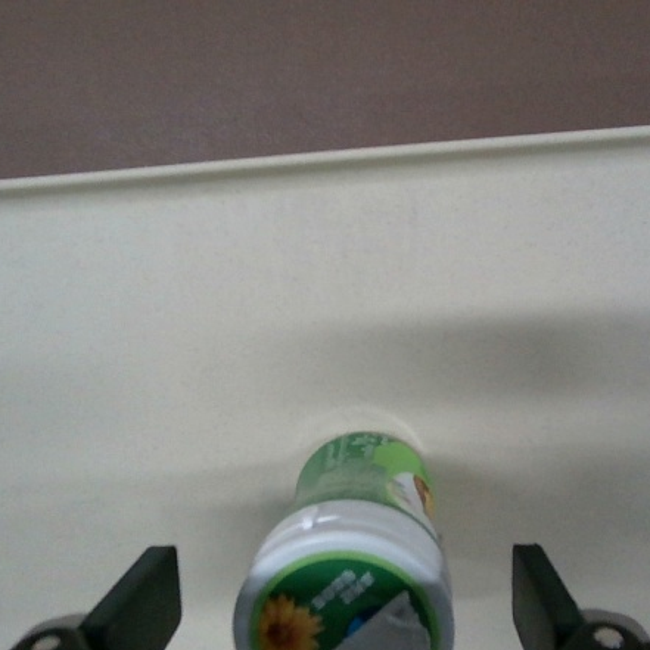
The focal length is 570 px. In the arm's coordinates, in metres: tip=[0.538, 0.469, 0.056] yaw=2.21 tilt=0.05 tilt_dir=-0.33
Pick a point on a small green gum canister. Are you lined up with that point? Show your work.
Small green gum canister: at (342, 615)
Spot straight below the gripper: (348, 549)
Gap right in the image ≈ 0.001 m
Gap up in the image ≈ -0.006 m
Image right, in the arm's axes = (cos(yaw), sin(yaw)) = (cos(2.21), sin(2.21)) = (-0.597, 0.803)
Image up, in the arm's axes = (-sin(yaw), cos(yaw)) = (-0.803, -0.597)
Move = gap right * image right + gap up * image up = 0.001 * (-0.597, 0.803) + (-0.006) * (-0.803, -0.597) = (0.004, 0.004) m
New position = tip + move = (0.538, 0.469) + (0.004, 0.004) = (0.542, 0.473) m
Length of the move = sqrt(0.004^2 + 0.004^2) = 0.006 m
Lined up (within 0.02 m)? 0.006 < 0.02, so yes
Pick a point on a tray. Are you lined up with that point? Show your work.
Tray: at (599, 320)
Spot straight below the gripper: (348, 549)
Gap right in the image ≈ 0.086 m
Gap up in the image ≈ 0.056 m
Image right, in the arm's axes = (cos(yaw), sin(yaw)) = (cos(2.21), sin(2.21)) = (-0.597, 0.803)
Image up, in the arm's axes = (-sin(yaw), cos(yaw)) = (-0.803, -0.597)
Move = gap right * image right + gap up * image up = 0.086 * (-0.597, 0.803) + 0.056 * (-0.803, -0.597) = (-0.096, 0.036) m
New position = tip + move = (0.538, 0.469) + (-0.096, 0.036) = (0.442, 0.505) m
Length of the move = sqrt((-0.096)^2 + 0.036^2) = 0.103 m
Lined up (within 0.02 m)? 0.103 >= 0.02, so no
